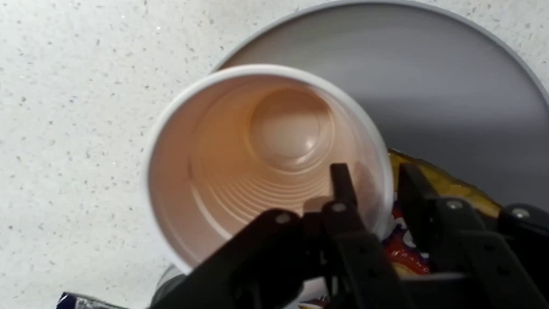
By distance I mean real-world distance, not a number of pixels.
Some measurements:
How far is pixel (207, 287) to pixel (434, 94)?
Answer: 20.3 cm
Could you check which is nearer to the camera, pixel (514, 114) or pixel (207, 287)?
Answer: The nearer one is pixel (207, 287).
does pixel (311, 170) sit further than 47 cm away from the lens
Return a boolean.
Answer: False
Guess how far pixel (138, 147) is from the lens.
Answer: Approximately 27.3 cm.
